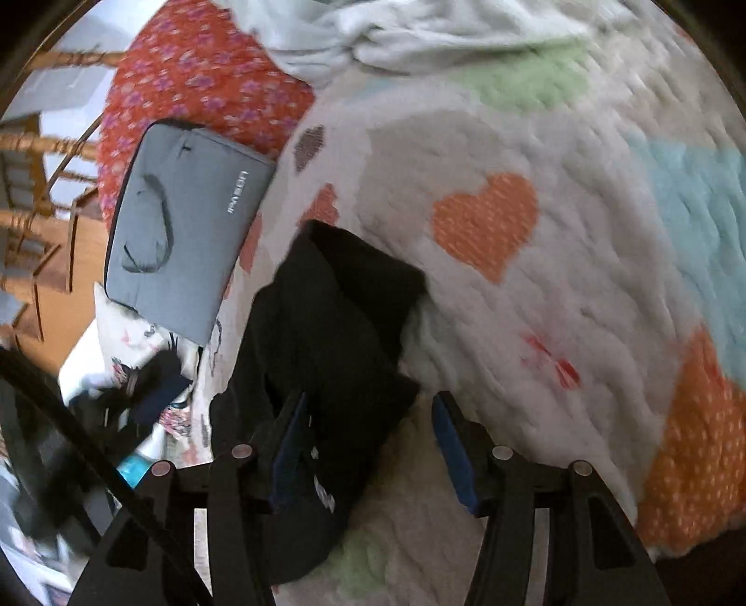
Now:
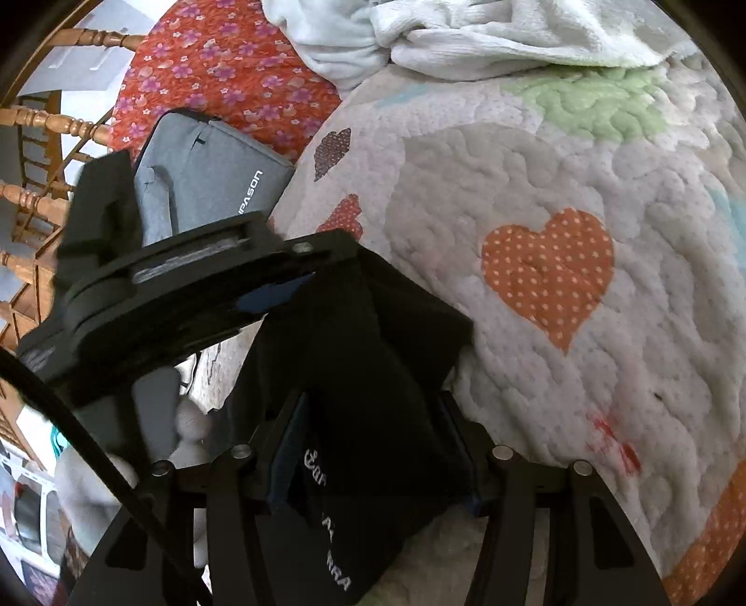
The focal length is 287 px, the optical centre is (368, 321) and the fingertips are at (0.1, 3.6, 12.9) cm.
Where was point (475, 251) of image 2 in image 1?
[426, 217]
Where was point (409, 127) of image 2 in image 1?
[372, 120]
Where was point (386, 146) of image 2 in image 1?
[354, 138]
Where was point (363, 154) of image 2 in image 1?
[335, 147]
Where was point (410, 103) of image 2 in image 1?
[373, 98]
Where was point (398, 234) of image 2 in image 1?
[366, 213]
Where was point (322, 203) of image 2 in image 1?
[303, 194]
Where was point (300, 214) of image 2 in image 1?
[284, 206]
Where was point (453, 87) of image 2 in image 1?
[408, 80]
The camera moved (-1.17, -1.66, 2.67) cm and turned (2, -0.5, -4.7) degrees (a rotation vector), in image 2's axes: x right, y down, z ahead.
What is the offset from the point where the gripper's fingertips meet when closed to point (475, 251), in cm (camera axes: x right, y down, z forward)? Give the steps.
Match in image 1: (426, 217)
Lens distortion: too large to triangulate
Estimated depth ≈ 12.3 cm
Right of the camera ≈ 4.9 cm
Down from the camera ≈ -3.2 cm
Offset = (right, down, depth) - fingertips = (4.9, -3.2, 12.3) - (0.1, 3.6, 12.9) = (4.8, -6.8, -0.6) cm
Between the fingers? no
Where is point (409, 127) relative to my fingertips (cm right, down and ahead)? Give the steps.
Match in image 1: (372, 120)
Lens distortion: too large to triangulate
Estimated depth ≈ 18.0 cm
Right of the camera ≈ 3.1 cm
Down from the camera ≈ -14.7 cm
Offset = (right, down, depth) - fingertips = (3.1, -14.7, 18.0) - (0.1, 3.6, 12.9) = (3.0, -18.3, 5.1) cm
Between the fingers? no
